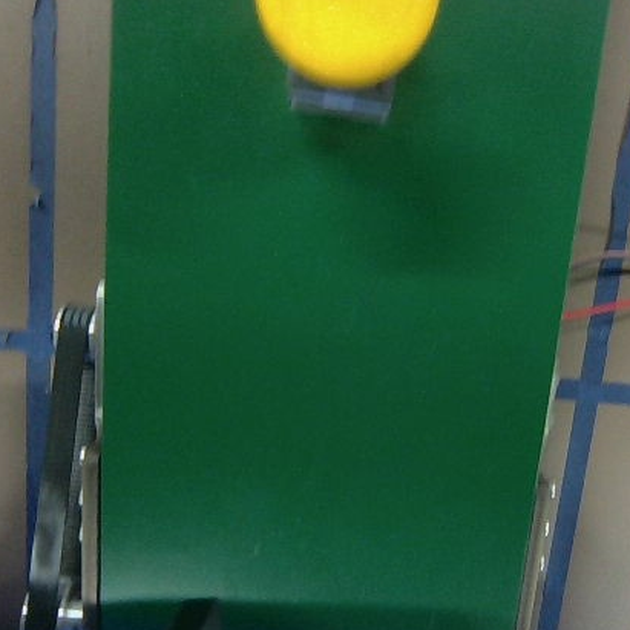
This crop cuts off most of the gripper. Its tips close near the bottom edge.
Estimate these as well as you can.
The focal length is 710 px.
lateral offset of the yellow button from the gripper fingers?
Left 2.0 cm
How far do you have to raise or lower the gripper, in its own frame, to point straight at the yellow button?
Up 13.1 cm
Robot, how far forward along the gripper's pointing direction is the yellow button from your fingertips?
2.2 cm
